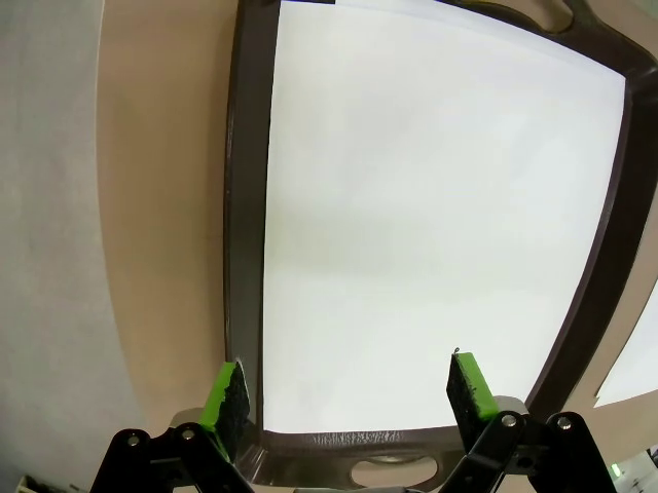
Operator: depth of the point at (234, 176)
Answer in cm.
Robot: 19.5cm
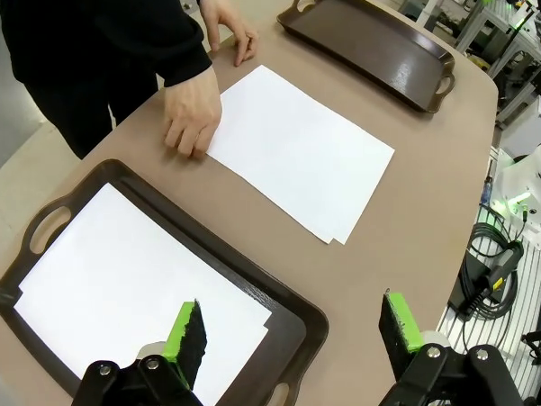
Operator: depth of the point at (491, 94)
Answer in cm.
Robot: 72.0cm
